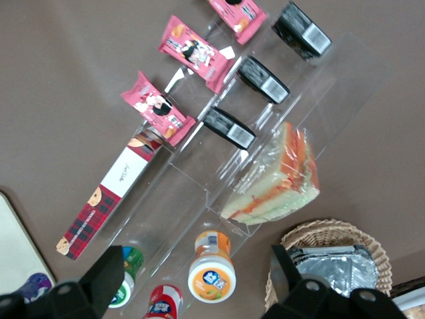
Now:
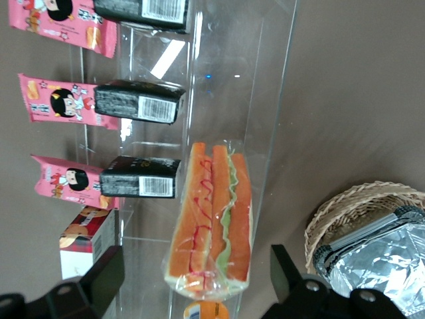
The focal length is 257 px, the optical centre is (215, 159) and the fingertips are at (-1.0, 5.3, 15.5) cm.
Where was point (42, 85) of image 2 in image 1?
[187, 31]
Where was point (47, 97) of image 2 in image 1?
[184, 41]
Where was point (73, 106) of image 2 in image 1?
[197, 57]
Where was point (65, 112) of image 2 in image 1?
[189, 57]
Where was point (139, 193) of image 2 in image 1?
[227, 134]
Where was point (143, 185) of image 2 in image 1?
[233, 130]
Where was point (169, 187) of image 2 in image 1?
[248, 141]
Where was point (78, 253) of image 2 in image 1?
[138, 156]
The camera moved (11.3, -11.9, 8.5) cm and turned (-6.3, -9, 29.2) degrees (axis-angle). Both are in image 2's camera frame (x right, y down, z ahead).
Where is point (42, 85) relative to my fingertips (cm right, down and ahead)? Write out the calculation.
Same point in image 1: (187, 31)
Lens distortion: small
Corrected for the turn = (187, 31) rotated by (6.3, 9, -29.2) degrees = (157, 20)
Disparity in x = 157 - 42 = 115 px
Pixels from centre = 157 - 215 = -58 px
Depth = (focal length * move right - pixels from centre * move ahead) / disparity = (257 * 11.3 - (-58) * 8.5) / 115 = (2904.1 - (-493)) / 115 = 3397.1 / 115 = 29.5 cm
Right of the camera ~ -20.2 cm
Down from the camera ~ -8.7 cm
Offset = (right, down, depth) - fingertips = (-20.2, -8.7, 29.5) - (-1.0, 5.3, 15.5) = (-19.2, -14.0, 14.0) cm
If I closed now, would that point be between the fingertips? no
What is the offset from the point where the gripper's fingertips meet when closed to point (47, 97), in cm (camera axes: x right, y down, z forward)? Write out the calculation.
Same point in image 1: (184, 41)
Lens distortion: small
Corrected for the turn = (184, 41) rotated by (6.3, 9, -29.2) degrees = (160, 31)
Disparity in x = 160 - 47 = 113 px
Pixels from centre = 160 - 215 = -55 px
Depth = (focal length * move right - pixels from centre * move ahead) / disparity = (257 * 11.3 - (-55) * 8.5) / 113 = (2904.1 - (-467.5)) / 113 = 3371.6 / 113 = 29.8 cm
Right of the camera ~ -19.7 cm
Down from the camera ~ -7.4 cm
Offset = (right, down, depth) - fingertips = (-19.7, -7.4, 29.8) - (-1.0, 5.3, 15.5) = (-18.7, -12.7, 14.3) cm
If I closed now, would that point be between the fingertips? no
